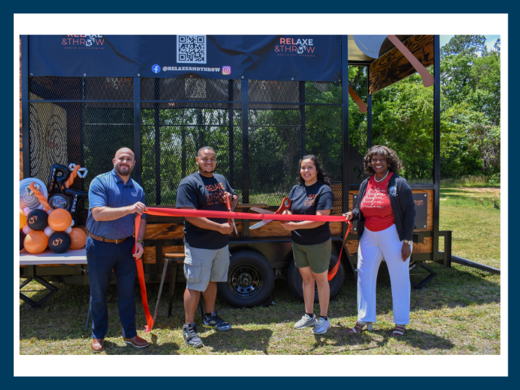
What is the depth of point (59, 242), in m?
3.986
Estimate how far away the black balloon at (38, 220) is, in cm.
393.2
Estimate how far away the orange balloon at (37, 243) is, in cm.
396.9
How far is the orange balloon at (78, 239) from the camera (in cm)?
419.1
